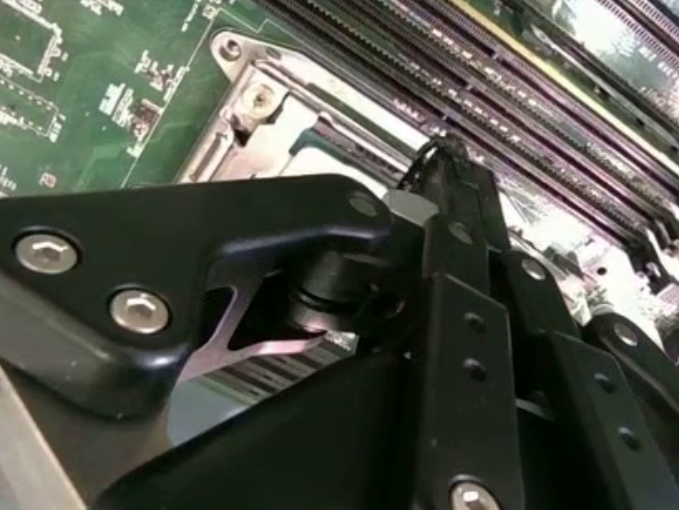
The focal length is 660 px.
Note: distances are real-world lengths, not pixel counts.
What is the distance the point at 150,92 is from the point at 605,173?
0.125 metres

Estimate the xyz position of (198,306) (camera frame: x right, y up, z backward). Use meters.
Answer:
(-0.017, -0.006, -0.082)

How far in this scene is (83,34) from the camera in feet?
0.566

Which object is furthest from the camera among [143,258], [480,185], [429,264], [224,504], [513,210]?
[513,210]

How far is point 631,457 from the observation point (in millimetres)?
79

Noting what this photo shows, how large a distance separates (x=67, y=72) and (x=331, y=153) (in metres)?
0.073

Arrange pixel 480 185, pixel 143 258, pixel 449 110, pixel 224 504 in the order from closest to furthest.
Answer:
pixel 224 504, pixel 143 258, pixel 480 185, pixel 449 110

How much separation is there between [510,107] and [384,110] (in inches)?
1.30

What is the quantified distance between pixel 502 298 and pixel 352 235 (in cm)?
3.0

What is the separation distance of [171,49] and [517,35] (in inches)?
3.54

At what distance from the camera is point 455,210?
132mm

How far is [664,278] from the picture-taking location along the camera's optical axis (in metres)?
0.177

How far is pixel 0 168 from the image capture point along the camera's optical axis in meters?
0.201

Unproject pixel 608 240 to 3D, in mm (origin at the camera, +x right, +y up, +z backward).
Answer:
(79, 4, -187)

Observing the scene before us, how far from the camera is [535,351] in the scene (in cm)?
10.2

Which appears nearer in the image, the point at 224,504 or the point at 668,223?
the point at 224,504

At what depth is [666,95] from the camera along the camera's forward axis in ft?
0.535

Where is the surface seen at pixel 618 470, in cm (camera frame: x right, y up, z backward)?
(3.3, -2.6, -7.6)

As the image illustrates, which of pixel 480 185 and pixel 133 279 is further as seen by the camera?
pixel 480 185

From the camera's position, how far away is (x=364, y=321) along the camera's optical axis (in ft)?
0.376

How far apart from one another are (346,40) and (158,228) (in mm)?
89

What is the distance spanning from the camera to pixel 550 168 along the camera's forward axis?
0.181 meters
